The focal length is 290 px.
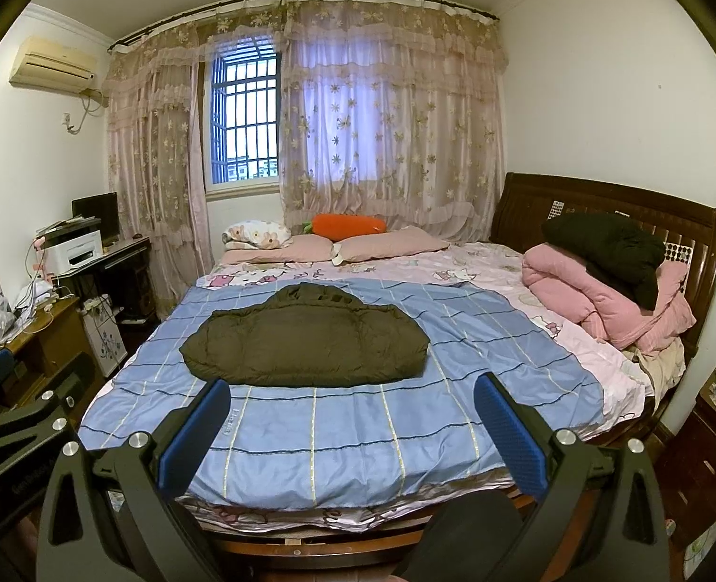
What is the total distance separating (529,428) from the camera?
0.074m

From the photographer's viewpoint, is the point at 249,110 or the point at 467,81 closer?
the point at 467,81

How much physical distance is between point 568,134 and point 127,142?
3.048 metres

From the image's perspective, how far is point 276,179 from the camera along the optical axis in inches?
74.64

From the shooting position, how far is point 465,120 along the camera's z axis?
1786mm

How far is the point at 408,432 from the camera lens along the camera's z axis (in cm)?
51.2

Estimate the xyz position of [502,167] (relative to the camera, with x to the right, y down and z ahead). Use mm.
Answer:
(1148, -976, 1965)

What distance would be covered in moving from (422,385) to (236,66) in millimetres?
2853

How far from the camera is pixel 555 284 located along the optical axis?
3.230 feet

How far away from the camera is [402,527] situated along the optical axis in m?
0.497

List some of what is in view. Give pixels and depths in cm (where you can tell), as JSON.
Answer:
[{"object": "pink quilt", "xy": [604, 303], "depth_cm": 71.0}, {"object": "black garment", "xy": [609, 255]}]

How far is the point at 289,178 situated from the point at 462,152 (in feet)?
4.150

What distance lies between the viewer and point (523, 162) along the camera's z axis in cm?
176.0

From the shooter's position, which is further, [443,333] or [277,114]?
[277,114]

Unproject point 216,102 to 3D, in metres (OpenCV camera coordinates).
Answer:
(-1.178, -1.585, 1.852)

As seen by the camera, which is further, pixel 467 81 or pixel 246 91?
pixel 246 91

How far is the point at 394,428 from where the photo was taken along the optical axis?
0.523 metres

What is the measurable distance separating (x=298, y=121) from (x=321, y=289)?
1388 mm
